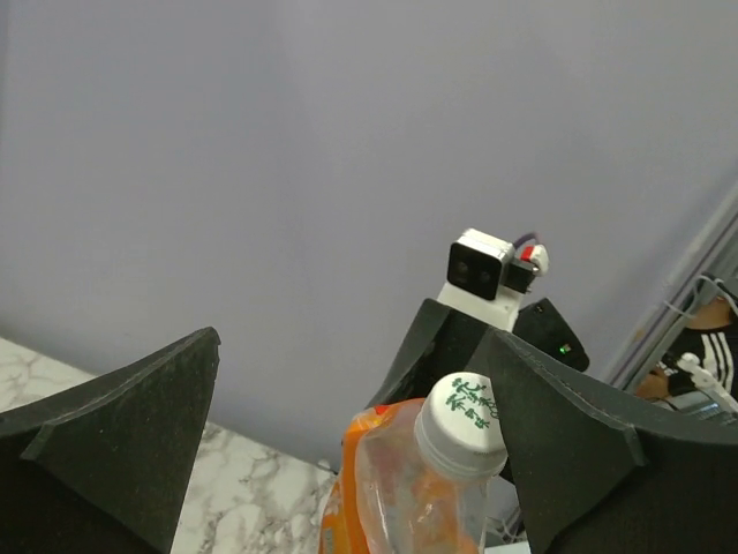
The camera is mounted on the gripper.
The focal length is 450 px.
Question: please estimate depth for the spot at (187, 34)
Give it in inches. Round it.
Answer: 24 inches

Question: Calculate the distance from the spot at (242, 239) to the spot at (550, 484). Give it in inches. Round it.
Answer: 27 inches

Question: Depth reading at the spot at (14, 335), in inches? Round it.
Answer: 32 inches

